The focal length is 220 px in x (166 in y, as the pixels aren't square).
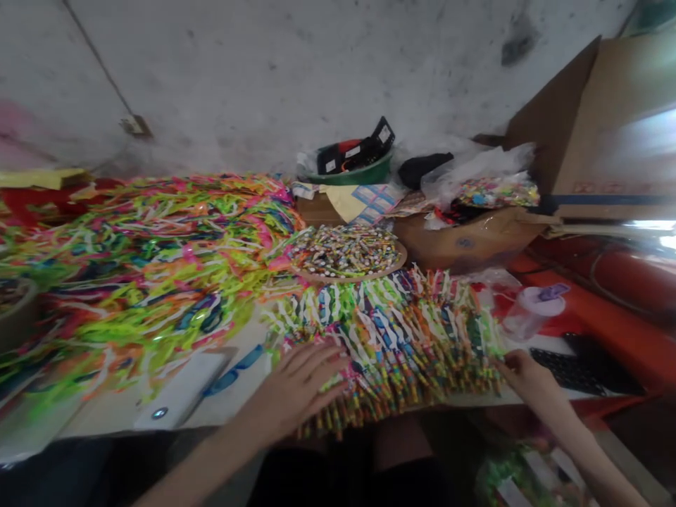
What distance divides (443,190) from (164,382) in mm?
879

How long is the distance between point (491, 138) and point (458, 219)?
0.86 meters

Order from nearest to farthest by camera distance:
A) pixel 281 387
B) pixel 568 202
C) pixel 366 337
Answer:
pixel 281 387 → pixel 366 337 → pixel 568 202

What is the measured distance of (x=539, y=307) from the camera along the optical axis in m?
0.41

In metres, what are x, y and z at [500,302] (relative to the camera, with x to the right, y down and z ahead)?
(0.489, 0.198, 0.593)

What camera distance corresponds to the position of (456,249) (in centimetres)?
60.0

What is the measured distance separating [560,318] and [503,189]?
1.694 ft

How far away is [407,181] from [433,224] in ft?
0.96

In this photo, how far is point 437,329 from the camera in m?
0.46

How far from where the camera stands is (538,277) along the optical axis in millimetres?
701

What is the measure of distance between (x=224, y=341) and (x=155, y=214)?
2.383 ft

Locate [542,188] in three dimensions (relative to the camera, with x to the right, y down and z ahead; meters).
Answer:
(0.651, -0.275, 0.603)

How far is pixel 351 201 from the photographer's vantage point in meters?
0.80

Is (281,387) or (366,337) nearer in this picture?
(281,387)

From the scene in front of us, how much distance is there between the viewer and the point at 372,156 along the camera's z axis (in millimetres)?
730

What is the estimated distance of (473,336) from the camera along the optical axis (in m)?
0.48

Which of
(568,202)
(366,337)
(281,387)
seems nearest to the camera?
(281,387)

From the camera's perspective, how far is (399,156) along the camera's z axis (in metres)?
0.86

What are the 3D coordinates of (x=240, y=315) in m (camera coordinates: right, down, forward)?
(-0.262, 0.226, 0.673)

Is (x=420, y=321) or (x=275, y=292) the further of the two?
(x=275, y=292)

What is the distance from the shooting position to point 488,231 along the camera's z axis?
0.54 meters

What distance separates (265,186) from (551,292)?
1.04 m

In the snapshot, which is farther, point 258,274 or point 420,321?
point 258,274
